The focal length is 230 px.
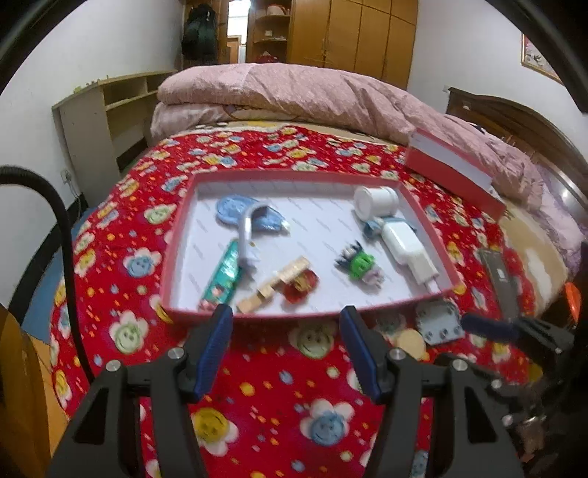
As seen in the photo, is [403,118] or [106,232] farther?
[403,118]

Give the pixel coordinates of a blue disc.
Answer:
[235, 210]

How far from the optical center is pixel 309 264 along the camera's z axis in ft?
0.67

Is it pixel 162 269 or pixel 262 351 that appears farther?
pixel 162 269

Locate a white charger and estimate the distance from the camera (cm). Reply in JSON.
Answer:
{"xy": [412, 254], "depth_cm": 21.0}

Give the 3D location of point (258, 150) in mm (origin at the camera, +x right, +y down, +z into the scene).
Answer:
(-49, -191, 396)

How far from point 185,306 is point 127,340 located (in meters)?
0.06

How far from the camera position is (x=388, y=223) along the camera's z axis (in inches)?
9.29

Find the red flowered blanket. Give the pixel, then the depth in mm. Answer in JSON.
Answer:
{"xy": [279, 397], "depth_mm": 142}

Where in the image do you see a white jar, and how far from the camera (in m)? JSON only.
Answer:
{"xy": [375, 202], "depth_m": 0.233}

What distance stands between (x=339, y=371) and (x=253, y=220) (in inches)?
6.41

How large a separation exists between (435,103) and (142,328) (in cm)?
299.9

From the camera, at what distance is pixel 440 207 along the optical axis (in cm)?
31.7

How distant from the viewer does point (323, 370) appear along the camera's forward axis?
15.7 cm

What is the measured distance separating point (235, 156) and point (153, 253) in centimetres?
24.3

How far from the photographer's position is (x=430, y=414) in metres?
0.13

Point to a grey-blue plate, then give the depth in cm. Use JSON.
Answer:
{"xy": [439, 325], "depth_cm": 18.0}

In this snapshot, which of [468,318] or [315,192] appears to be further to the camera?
[315,192]

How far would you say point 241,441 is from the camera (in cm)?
11.7

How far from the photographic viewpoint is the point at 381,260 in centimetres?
22.8

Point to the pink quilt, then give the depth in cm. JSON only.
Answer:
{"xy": [294, 92], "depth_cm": 60.3}

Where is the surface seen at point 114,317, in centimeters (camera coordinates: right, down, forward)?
(-15.5, 6.0, 15.6)

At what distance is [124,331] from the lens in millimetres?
151
